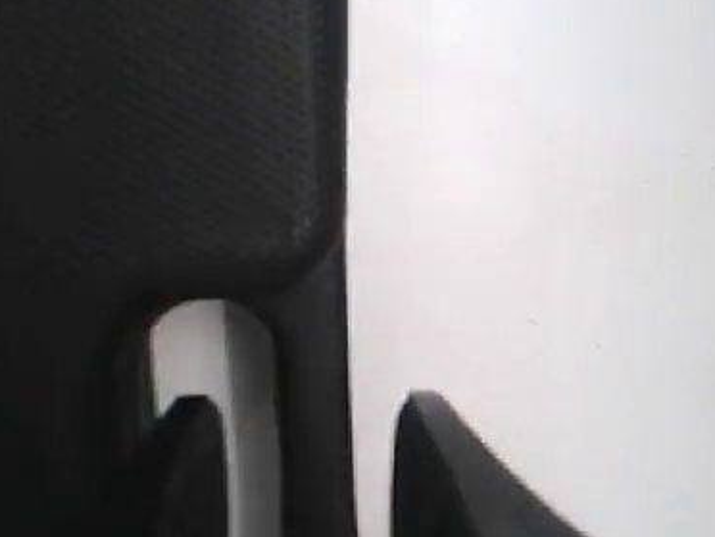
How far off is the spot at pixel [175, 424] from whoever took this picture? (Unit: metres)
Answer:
about 0.105 metres
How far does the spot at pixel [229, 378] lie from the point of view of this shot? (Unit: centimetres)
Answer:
about 20.9 centimetres
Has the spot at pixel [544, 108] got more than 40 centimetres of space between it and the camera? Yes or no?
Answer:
no
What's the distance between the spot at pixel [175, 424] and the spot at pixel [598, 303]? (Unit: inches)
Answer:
about 5.5 inches
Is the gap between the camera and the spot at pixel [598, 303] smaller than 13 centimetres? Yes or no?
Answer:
no
